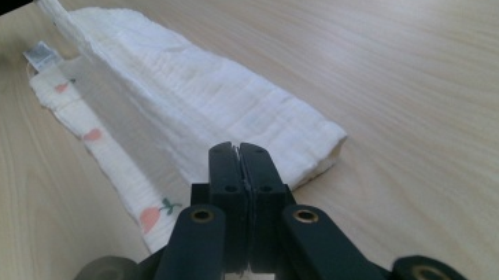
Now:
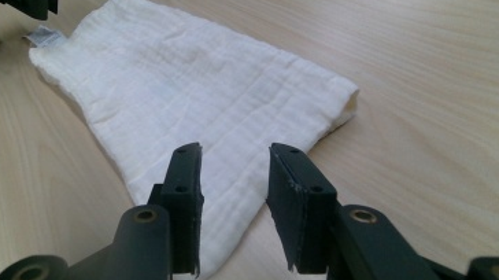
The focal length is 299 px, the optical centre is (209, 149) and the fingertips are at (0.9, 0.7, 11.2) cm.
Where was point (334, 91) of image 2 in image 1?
[325, 133]
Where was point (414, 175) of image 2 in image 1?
[390, 230]
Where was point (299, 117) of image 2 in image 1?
[288, 152]
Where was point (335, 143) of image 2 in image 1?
[316, 190]
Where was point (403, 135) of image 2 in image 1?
[383, 187]
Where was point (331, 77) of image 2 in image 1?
[322, 118]
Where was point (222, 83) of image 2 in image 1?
[218, 107]
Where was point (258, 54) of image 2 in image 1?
[255, 85]
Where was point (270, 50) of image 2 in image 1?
[267, 84]
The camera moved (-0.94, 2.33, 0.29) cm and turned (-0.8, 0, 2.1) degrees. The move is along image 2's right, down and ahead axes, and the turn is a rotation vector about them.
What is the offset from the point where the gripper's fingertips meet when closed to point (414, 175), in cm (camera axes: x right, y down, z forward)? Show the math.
Same point in image 1: (390, 230)
Lens distortion: small
Without the rotation = (390, 230) rotated by (0.8, 0, -2.1) degrees = (392, 219)
Disparity in y = 219 - 175 = 44 px
Pixels from centre = 219 - 149 = 70 px
Depth = (focal length * move down - pixels from centre * move ahead) / disparity = (299 * 2.33 - 70 * 0.29) / 44 = (696.67 - 20.3) / 44 = 676.37 / 44 = 15.4 cm
Right of the camera = (x - centre x) * depth / focal length = (414 - 209) * 15.4 / 299 = 10.6 cm
Down from the camera = (y - centre y) * depth / focal length = (175 - 149) * 15.4 / 299 = 1.3 cm
From the fingertips = (right, down, depth) - fingertips = (10.6, 1.3, 15.4) - (0.9, 0.7, 11.2) = (9.7, 0.6, 4.2) cm
Between the fingers? no
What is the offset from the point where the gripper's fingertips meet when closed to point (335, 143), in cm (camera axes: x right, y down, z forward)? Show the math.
Same point in image 1: (316, 190)
Lens distortion: small
Without the rotation = (316, 190) rotated by (0.8, 0, -2.1) degrees = (317, 182)
Disparity in y = 182 - 143 = 39 px
Pixels from centre = 182 - 149 = 33 px
Depth = (focal length * move down - pixels from centre * move ahead) / disparity = (299 * 2.33 - 33 * 0.29) / 39 = (696.67 - 9.57) / 39 = 687.1 / 39 = 17.6 cm
Right of the camera = (x - centre x) * depth / focal length = (335 - 209) * 17.6 / 299 = 7.4 cm
Down from the camera = (y - centre y) * depth / focal length = (143 - 149) * 17.6 / 299 = -0.4 cm
From the fingertips = (right, down, depth) - fingertips = (7.4, -0.4, 17.6) - (0.9, 0.7, 11.2) = (6.5, -1.1, 6.4) cm
Between the fingers? no
